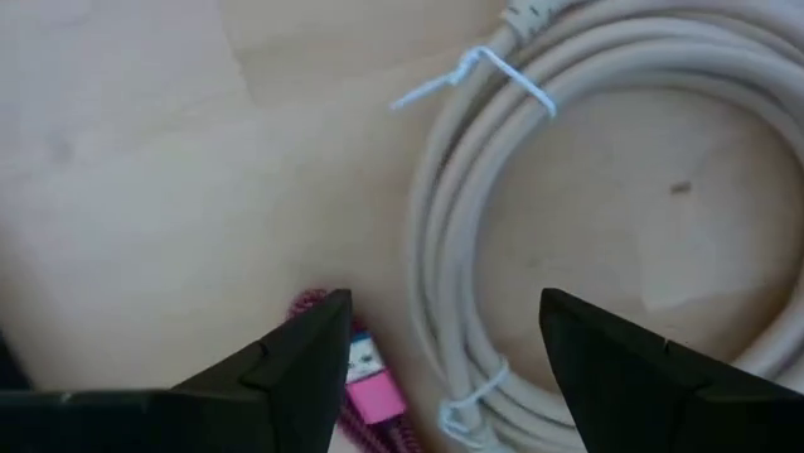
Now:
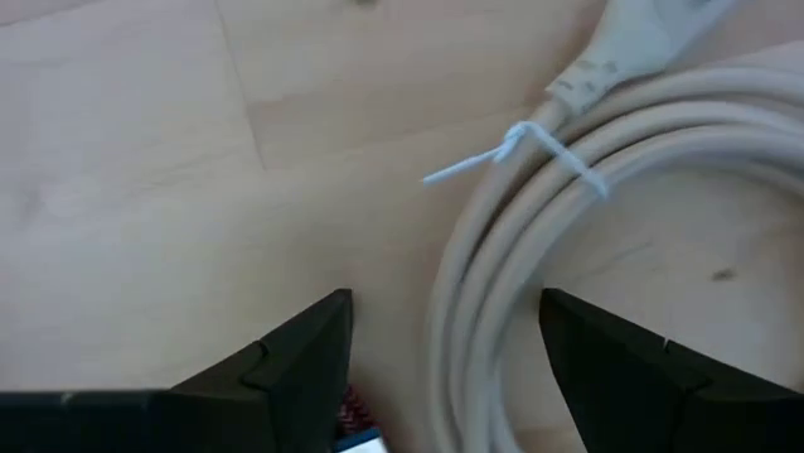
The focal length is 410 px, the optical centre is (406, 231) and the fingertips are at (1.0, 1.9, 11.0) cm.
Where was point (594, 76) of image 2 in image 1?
[536, 1]
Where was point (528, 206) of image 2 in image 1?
[483, 123]
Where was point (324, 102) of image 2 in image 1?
[302, 44]
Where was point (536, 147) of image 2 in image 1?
[490, 71]
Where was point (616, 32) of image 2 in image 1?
out of view
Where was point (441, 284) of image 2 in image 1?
[413, 211]
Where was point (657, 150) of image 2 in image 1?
[601, 66]
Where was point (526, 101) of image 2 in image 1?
[486, 31]
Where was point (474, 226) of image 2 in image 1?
[437, 144]
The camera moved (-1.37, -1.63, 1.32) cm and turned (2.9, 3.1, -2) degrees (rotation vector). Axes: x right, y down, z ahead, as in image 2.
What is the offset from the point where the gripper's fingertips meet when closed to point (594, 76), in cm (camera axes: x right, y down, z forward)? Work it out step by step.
In image 1: (536, 1)
Lens distortion: small
Without the rotation = (536, 1) rotated by (-2.9, -3.1, 2) degrees = (516, 35)
Disparity in x = 516 - 594 = -78 px
Pixels from centre = 516 - 406 = 110 px
Depth = (focal length × move right - pixels from centre × move ahead) / disparity = (410 × (-1.37) - 110 × 1.32) / (-78) = (-561.7 - 145.2) / (-78) = -706.9 / (-78) = 9.1 cm
Right of the camera = (x - centre x) × depth / focal length = (594 - 406) × 9.1 / 410 = 4.2 cm
Down from the camera = (y - centre y) × depth / focal length = (76 - 231) × 9.1 / 410 = -3.4 cm
From the fingertips = (right, down, depth) - fingertips = (4.2, -3.4, 9.1) - (1.0, 1.9, 11.0) = (3.2, -5.3, -1.9) cm
Would the fingertips close on that exact spot? no
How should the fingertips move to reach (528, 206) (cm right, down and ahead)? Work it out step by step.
In image 1: (483, 123)
Lens distortion: small
Without the rotation = (483, 123) rotated by (-2.9, -3.1, 2) degrees = (463, 148)
Disparity in x = 463 - 528 = -65 px
Pixels from centre = 463 - 406 = 57 px
Depth = (focal length × move right - pixels from centre × move ahead) / disparity = (410 × (-1.37) - 57 × 1.32) / (-65) = (-561.7 - 75.24) / (-65) = -636.94 / (-65) = 9.8 cm
Right of the camera = (x - centre x) × depth / focal length = (528 - 406) × 9.8 / 410 = 2.9 cm
Down from the camera = (y - centre y) × depth / focal length = (206 - 231) × 9.8 / 410 = -0.6 cm
From the fingertips = (right, down, depth) - fingertips = (2.9, -0.6, 9.8) - (1.0, 1.9, 11.0) = (1.9, -2.5, -1.2) cm
Would the fingertips close on that exact spot? no
